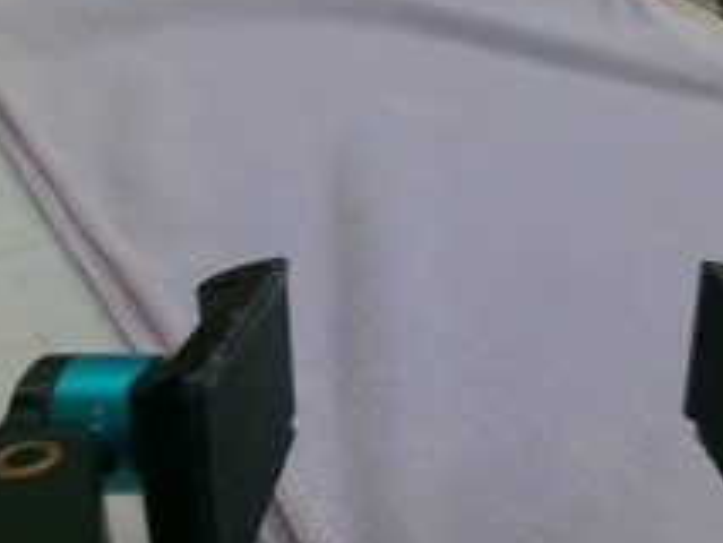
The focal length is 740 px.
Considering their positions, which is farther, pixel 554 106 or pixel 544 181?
pixel 554 106

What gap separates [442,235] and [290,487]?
109 millimetres

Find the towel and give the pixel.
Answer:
(466,127)

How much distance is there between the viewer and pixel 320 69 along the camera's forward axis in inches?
12.29

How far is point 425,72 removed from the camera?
1.087 feet

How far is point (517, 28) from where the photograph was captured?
1.269ft

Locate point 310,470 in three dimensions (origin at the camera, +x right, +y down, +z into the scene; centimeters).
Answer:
(-1.1, 4.5, 16.8)

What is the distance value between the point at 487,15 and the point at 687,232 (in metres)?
0.178

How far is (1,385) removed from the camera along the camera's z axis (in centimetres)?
17.1

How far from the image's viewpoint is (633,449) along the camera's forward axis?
190 mm

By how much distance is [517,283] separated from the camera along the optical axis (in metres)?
0.233

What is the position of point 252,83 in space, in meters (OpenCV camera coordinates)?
(-0.042, -0.073, 0.293)

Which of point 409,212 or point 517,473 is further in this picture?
point 409,212

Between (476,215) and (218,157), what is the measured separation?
0.090m

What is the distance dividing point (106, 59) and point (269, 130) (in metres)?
0.069

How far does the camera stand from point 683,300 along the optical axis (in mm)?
244

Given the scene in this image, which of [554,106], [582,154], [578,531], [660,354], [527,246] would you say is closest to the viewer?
[578,531]

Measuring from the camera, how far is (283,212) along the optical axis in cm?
23.6
